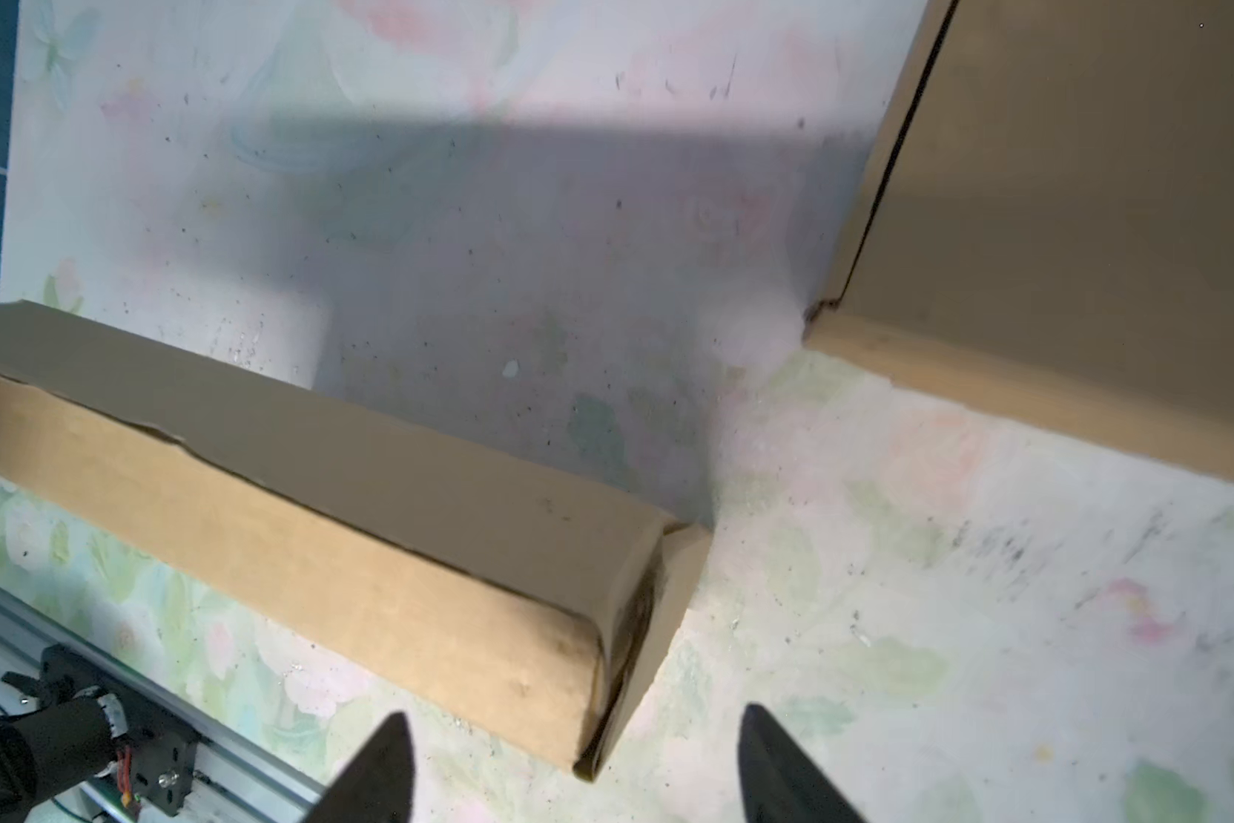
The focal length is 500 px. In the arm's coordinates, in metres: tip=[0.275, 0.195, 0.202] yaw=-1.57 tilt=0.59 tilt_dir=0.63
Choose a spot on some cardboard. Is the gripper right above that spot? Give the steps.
Cardboard: at (326, 543)
Spot straight below the gripper: (601, 681)
Error right in the image ≈ -0.081 m
Error up in the image ≈ 0.025 m
Image right, in the arm's axes = (cos(yaw), sin(yaw)) = (cos(-1.57), sin(-1.57)) = (0.001, -1.000)
Image up, in the arm's axes = (-sin(yaw), cos(yaw)) = (1.000, 0.001)
Move = error right × image right + error up × image up = -0.081 × (0.001, -1.000) + 0.025 × (1.000, 0.001) = (0.025, 0.081) m
Goal = tip + move = (0.275, 0.195) + (0.025, 0.081) = (0.300, 0.276) m
Length of the move = √(0.025² + 0.081²) = 0.085 m
Lined up (within 0.02 m)? 0.085 ≥ 0.02, so no
